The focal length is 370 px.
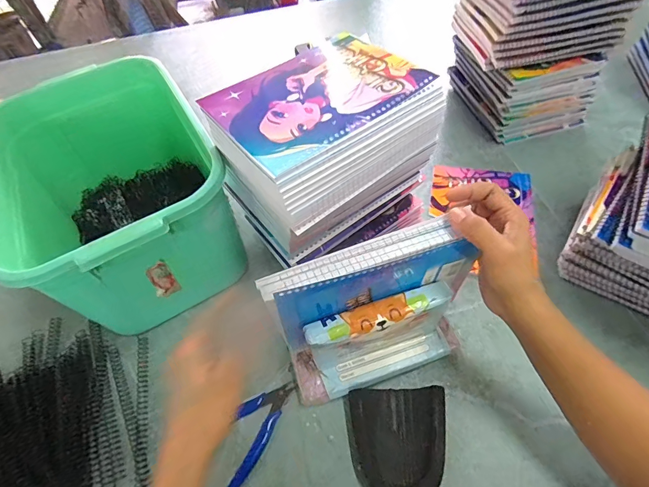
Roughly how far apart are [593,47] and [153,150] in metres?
0.716

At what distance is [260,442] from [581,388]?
316 mm

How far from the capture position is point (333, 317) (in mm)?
353

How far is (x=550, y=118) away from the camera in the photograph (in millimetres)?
617

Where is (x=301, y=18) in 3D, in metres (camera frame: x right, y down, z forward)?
(-0.057, -0.580, 0.962)

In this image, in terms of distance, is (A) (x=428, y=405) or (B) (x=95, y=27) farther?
(B) (x=95, y=27)

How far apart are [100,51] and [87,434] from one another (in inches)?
40.47

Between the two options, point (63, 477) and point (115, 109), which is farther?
point (115, 109)

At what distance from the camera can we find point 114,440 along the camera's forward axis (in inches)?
16.48

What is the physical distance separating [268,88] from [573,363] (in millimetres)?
377

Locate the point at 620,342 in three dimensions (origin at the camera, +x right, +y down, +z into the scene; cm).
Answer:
(34.8, 11.6, 42.8)

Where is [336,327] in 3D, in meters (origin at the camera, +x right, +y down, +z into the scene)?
(0.012, 0.078, 0.343)

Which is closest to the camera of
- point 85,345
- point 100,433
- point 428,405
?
point 428,405

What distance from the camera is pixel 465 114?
2.224 feet

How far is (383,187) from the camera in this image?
0.431m

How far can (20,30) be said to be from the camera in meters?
1.975

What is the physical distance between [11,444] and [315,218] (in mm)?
398

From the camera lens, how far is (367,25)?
101.3cm

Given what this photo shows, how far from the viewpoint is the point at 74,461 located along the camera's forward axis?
39.9 centimetres

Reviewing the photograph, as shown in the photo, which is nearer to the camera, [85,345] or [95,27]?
[85,345]

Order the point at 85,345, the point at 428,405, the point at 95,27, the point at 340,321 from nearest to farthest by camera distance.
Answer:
the point at 340,321 → the point at 428,405 → the point at 85,345 → the point at 95,27

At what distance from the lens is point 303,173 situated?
31.9 cm

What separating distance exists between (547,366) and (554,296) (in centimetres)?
18.7
